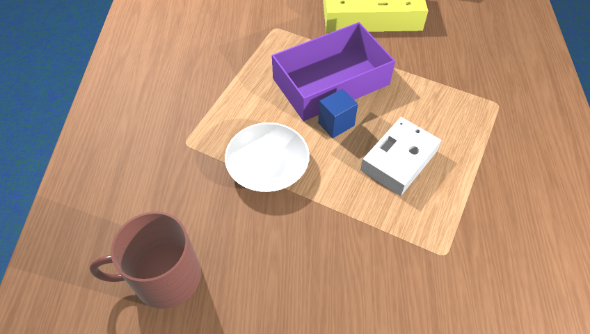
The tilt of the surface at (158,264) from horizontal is 0°.
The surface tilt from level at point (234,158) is 45°.
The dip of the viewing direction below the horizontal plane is 56°.
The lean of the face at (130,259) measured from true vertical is 0°.
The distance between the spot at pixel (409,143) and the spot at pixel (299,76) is 9.3 inches.
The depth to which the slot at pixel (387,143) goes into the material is 0.4 inches.
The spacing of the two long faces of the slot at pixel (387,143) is 0.6 inches.
